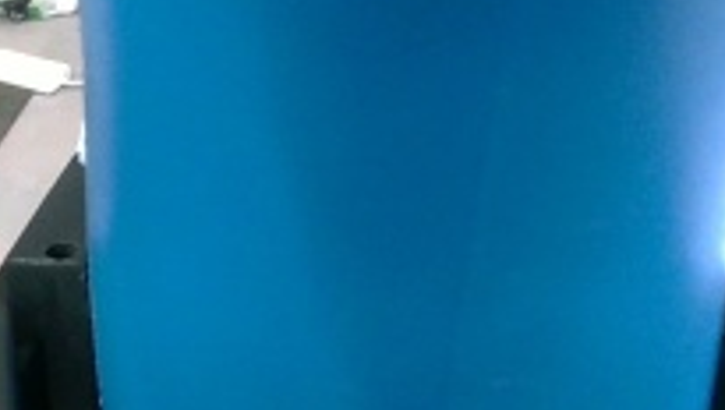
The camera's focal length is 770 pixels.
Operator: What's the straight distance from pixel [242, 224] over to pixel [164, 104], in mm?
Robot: 10 mm
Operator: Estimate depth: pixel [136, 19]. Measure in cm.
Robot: 5 cm
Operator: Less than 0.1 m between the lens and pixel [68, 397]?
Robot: yes
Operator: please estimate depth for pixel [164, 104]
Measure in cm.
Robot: 5 cm
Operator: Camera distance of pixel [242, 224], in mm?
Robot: 55 mm
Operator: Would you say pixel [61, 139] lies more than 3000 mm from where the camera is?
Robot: no
